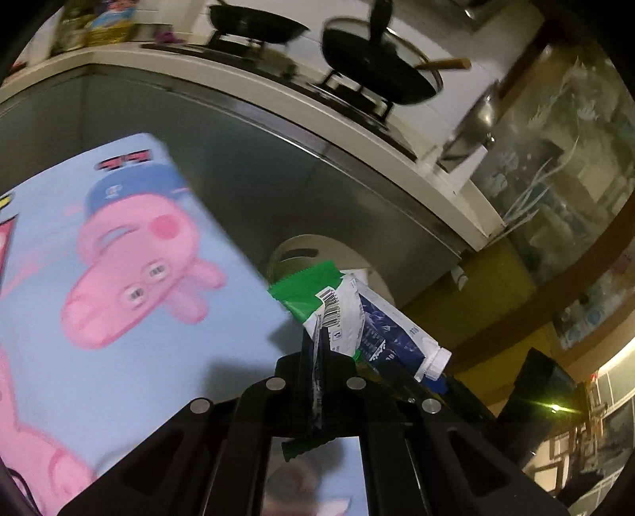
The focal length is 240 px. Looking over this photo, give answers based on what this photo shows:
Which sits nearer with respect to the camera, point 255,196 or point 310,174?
point 310,174

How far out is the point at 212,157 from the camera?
433 mm

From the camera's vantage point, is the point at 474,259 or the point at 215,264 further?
the point at 474,259

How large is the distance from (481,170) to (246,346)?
0.727 meters

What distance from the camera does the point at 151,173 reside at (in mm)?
239

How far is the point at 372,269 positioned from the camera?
1.340 ft

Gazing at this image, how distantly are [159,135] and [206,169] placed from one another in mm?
158

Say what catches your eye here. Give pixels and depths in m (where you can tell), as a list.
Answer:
- carton [392,333]
- light blue cloth [118,357]: 0.136 m
- bin [349,254]: 0.411 m

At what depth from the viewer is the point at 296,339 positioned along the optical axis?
0.228 meters

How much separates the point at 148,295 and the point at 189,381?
0.082 m

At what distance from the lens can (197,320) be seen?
0.190 meters

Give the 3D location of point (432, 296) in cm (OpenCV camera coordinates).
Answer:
(29.4, 5.8, 54.9)

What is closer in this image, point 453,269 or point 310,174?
point 310,174

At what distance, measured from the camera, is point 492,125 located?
0.349 meters

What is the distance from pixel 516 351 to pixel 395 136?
528 mm

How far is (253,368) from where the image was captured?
193 mm

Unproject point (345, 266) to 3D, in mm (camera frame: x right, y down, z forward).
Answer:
(55, -11, 418)

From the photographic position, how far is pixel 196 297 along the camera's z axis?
0.657ft
